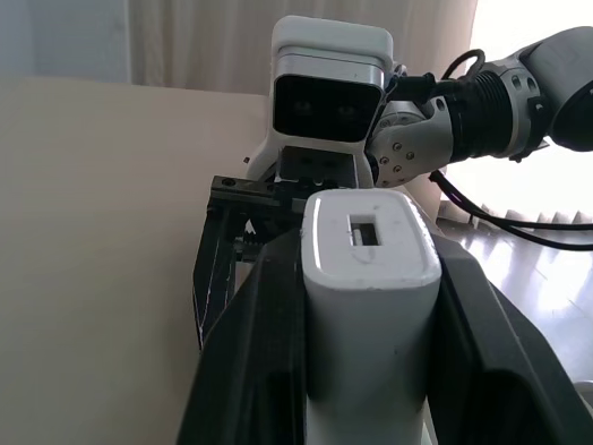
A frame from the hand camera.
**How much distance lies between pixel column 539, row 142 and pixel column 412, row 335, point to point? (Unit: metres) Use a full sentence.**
Measured in 3D, the distance from pixel column 539, row 142 to pixel column 412, row 335 is 0.268 metres.

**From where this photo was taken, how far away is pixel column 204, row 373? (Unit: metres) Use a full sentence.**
The depth of pixel column 204, row 373 is 0.061 metres.

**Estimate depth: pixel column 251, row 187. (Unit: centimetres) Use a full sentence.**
Seen from the camera, pixel column 251, row 187 lies at a depth of 19.5 centimetres.

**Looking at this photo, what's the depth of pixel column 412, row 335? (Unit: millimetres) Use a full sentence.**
The camera is separated from pixel column 412, row 335 by 71 millimetres.

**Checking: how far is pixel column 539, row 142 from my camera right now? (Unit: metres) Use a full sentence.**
Seen from the camera, pixel column 539, row 142 lies at a depth of 0.287 metres.

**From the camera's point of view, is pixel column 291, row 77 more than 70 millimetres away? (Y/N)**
Y.

